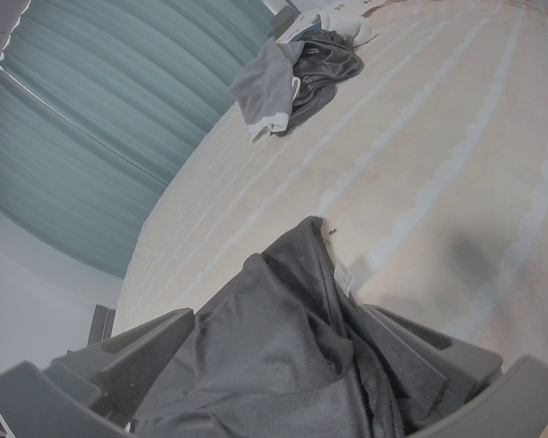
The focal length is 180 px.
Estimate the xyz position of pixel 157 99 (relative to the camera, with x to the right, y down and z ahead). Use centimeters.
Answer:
(-90.7, -93.6, 109.5)

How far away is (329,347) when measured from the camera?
99mm

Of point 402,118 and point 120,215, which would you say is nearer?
point 402,118

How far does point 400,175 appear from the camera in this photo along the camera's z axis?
0.138 metres

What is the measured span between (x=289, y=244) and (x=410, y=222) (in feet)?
0.343

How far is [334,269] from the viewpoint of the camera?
0.461 feet

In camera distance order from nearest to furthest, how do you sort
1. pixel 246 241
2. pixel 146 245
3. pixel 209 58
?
pixel 246 241
pixel 146 245
pixel 209 58

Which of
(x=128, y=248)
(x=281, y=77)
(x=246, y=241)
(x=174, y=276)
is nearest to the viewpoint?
(x=246, y=241)

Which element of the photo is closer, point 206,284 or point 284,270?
point 284,270

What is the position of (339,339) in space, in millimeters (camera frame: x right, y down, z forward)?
(42, 78, 100)

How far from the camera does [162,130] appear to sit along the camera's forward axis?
1256 millimetres

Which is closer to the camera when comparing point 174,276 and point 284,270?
point 284,270

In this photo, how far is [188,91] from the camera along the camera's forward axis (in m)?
1.146

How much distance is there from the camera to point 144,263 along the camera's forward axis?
0.648 meters

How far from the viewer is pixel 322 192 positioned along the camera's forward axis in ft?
0.628

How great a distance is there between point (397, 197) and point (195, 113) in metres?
1.599

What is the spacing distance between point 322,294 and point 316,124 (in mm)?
248

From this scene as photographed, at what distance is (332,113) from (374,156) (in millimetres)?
129

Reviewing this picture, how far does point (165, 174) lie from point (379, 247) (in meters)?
1.788

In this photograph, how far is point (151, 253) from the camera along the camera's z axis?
62.7 centimetres

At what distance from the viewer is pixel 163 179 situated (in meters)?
1.501

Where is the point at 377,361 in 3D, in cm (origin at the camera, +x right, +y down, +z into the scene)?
(6.2, 8.5, 8.1)

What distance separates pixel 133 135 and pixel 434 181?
5.916ft
